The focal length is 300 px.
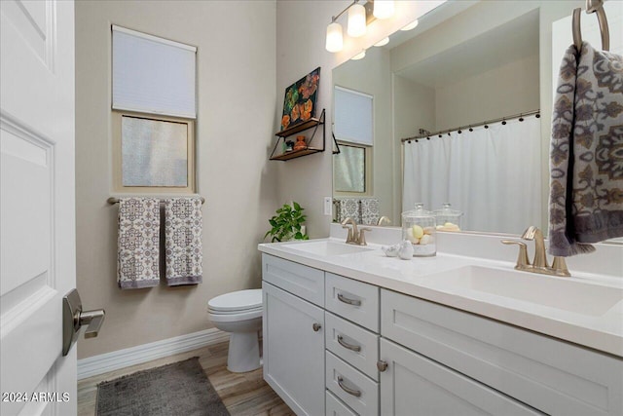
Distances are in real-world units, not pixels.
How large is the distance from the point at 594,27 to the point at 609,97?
2.10 feet

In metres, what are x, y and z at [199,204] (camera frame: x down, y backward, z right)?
(-0.03, -2.25, -0.84)

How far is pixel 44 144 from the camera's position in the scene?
449 millimetres

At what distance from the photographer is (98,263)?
2.03 m

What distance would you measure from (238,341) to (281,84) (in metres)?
2.10

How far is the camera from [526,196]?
116 centimetres

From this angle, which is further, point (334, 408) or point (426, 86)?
point (426, 86)

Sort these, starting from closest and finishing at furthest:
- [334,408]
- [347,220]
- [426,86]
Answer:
[334,408] → [426,86] → [347,220]

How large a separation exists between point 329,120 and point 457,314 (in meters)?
1.59

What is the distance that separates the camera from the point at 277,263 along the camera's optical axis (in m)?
1.61

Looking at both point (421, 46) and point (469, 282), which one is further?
point (421, 46)

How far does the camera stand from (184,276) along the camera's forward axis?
2.20 meters

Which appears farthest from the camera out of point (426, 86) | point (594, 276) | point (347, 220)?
point (347, 220)

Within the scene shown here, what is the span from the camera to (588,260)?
973mm

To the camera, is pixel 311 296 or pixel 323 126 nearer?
pixel 311 296

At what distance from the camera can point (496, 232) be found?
1226 mm

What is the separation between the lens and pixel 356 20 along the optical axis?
70.6 inches

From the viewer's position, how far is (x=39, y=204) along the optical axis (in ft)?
1.40

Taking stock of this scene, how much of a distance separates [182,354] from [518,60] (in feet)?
8.79

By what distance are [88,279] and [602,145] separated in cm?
255

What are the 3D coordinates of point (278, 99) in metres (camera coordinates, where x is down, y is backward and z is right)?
(-0.97, -2.71, -0.29)

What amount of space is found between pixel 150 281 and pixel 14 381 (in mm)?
1940

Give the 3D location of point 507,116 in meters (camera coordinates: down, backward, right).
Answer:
(-0.37, -1.22, 0.80)
